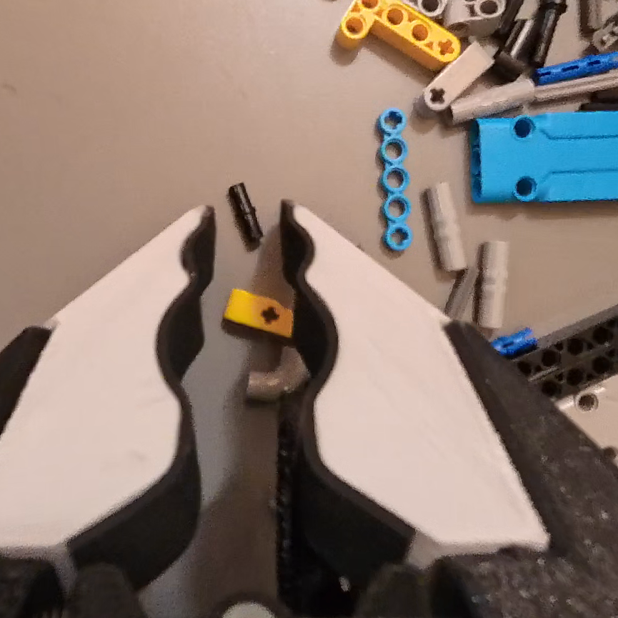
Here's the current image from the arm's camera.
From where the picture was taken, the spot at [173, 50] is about 0.152 m away.
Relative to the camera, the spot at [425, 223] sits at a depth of 0.167 m.
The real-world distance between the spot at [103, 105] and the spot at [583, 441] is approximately 0.137 m.
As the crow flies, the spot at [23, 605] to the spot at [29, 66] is 0.139 m.
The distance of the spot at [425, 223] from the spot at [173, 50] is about 0.086 m.
